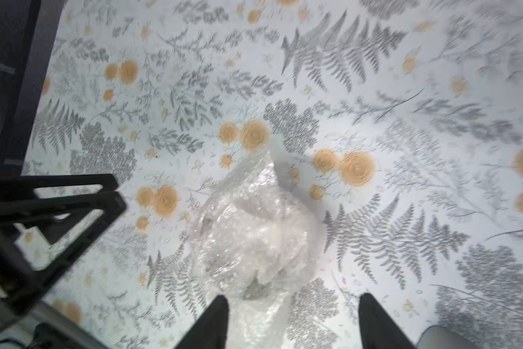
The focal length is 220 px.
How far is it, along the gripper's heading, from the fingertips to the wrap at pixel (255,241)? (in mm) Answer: approx. 122 mm
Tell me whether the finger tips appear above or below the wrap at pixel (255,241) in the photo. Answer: below
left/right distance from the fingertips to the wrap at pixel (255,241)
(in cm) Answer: left 4.0 cm
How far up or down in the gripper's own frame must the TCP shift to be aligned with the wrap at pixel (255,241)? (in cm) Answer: down 7.3 cm
